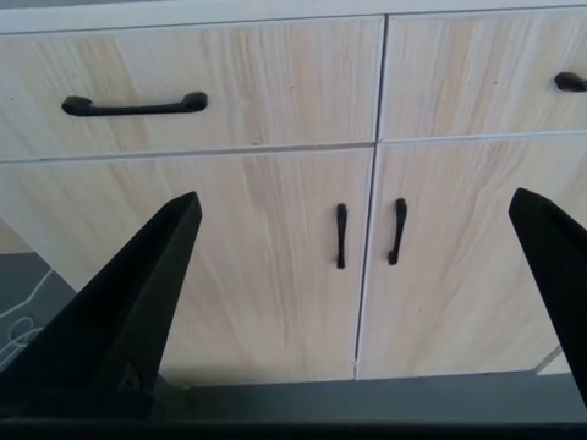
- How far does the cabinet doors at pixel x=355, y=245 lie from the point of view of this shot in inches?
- 23.8 inches or so.
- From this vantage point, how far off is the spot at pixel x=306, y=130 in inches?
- I'd say 16.5 inches.
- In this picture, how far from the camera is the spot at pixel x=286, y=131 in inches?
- The camera is 16.5 inches from the spot at pixel x=286, y=131.
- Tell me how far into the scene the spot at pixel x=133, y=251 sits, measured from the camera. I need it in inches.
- Maybe 3.7 inches.
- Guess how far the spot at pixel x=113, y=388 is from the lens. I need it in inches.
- About 2.8 inches.
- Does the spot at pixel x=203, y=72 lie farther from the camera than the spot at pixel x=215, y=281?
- nope
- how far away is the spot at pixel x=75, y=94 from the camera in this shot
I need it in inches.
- Close to 15.0 inches.
